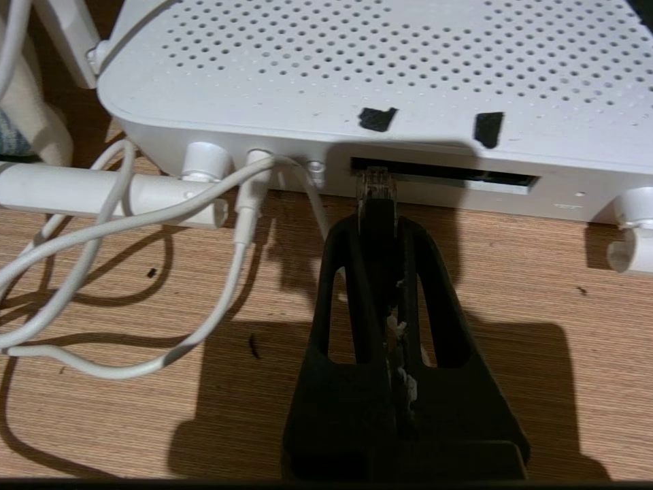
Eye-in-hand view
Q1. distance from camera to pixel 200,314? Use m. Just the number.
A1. 0.144

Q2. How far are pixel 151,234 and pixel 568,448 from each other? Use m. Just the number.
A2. 0.149

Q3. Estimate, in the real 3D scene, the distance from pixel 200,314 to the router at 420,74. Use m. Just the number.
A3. 0.101

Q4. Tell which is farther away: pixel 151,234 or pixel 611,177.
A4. pixel 151,234

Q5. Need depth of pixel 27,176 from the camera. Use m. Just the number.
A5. 0.138

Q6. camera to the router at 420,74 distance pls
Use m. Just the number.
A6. 0.131

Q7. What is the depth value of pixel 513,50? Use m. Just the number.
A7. 0.132

